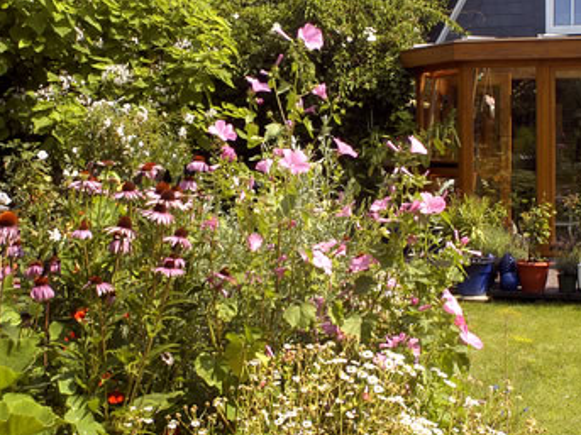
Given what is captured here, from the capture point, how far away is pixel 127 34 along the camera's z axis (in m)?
7.13

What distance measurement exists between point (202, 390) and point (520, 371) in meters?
3.17

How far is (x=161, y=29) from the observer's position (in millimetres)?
7380

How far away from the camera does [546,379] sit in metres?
5.29

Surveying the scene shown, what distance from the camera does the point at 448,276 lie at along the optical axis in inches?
125

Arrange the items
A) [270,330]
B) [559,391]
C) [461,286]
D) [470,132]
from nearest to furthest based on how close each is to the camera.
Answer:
[270,330] → [559,391] → [461,286] → [470,132]

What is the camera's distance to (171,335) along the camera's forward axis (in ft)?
9.33

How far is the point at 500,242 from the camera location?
846 centimetres

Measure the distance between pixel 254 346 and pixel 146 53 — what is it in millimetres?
5434

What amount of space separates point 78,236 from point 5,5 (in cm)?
394

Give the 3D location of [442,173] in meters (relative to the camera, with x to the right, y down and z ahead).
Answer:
(1.91, -0.55, 10.57)

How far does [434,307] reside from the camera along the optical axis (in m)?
3.17

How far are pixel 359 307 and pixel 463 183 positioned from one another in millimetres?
7034

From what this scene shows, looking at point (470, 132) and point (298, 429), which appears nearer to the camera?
point (298, 429)

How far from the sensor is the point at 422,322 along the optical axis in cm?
316

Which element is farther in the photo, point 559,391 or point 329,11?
point 329,11

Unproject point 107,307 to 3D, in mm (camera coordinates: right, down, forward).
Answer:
(-524, 256, 2518)

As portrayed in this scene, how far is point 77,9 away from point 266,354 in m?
4.33

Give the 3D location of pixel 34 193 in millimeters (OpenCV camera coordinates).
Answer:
(-1395, -134, 4770)

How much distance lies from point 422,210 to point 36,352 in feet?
4.55

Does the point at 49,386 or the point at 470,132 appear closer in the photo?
the point at 49,386

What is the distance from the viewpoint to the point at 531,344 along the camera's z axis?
6.26 meters

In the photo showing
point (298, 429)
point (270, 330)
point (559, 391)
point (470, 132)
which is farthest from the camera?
point (470, 132)
